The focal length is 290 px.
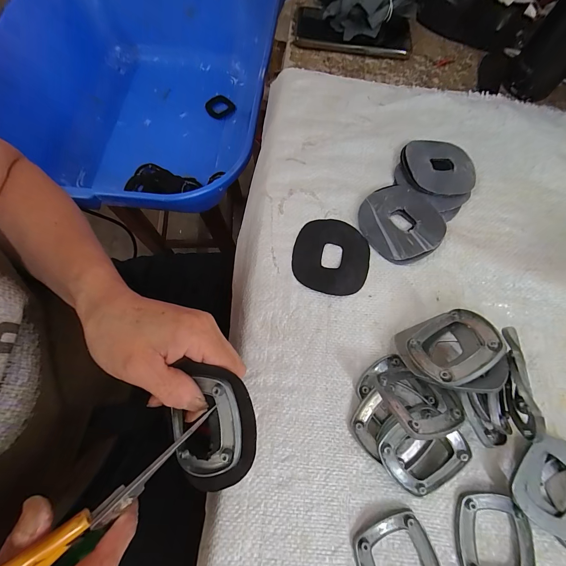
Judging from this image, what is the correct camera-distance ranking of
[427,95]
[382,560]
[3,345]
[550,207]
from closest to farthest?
1. [3,345]
2. [382,560]
3. [550,207]
4. [427,95]

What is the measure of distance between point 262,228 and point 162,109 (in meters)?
0.560

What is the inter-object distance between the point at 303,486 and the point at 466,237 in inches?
11.34

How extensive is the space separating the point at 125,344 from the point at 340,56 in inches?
18.06

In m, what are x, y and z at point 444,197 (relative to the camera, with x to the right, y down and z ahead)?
(0.180, -0.095, 0.320)

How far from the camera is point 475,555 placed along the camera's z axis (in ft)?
0.697

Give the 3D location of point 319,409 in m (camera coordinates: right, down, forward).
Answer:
(0.031, 0.107, 0.244)

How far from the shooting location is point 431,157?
0.337 meters

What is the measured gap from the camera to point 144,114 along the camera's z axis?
66.6 cm

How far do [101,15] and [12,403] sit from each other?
0.854m

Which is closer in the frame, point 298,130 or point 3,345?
point 3,345

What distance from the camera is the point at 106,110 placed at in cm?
67.1

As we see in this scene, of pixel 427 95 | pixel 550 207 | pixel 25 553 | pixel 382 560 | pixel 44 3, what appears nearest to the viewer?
pixel 25 553

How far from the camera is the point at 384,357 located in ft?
0.849

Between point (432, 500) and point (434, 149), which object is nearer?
point (432, 500)

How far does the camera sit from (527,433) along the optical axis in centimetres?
22.0

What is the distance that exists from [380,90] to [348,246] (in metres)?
0.244

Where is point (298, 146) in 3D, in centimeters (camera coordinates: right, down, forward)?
(1.8, -16.1, 33.7)

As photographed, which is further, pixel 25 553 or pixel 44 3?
pixel 44 3

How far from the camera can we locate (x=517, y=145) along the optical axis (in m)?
0.357

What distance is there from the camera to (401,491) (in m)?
0.225

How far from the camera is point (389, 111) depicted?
0.372m

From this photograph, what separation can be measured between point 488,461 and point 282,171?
1.097ft
